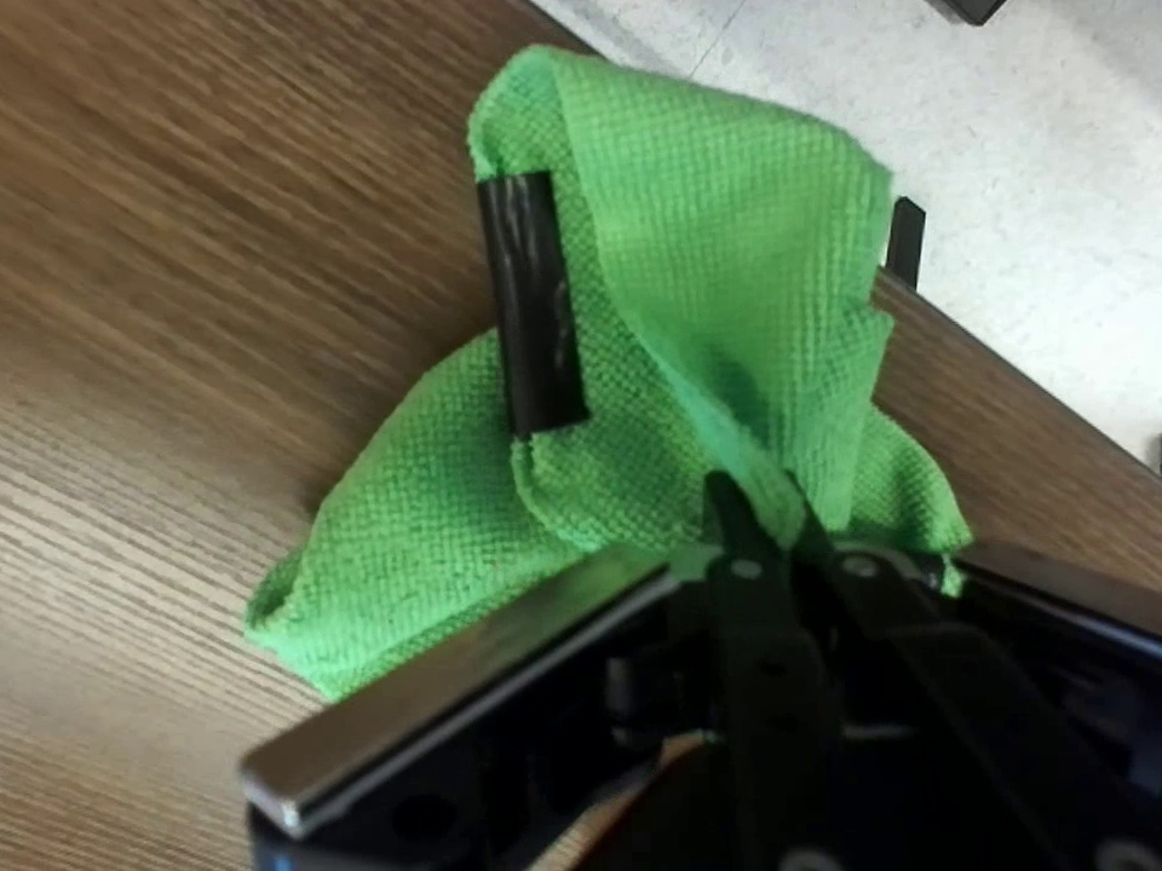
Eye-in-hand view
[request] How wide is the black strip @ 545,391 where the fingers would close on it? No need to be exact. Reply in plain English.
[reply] I'd say 15 mm.
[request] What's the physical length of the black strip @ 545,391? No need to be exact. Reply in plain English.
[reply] I'd guess 50 mm.
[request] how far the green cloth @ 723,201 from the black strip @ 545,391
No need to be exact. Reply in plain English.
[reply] Around 51 mm, point to point.
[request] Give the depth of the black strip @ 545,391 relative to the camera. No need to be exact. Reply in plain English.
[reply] I'd say 181 mm.
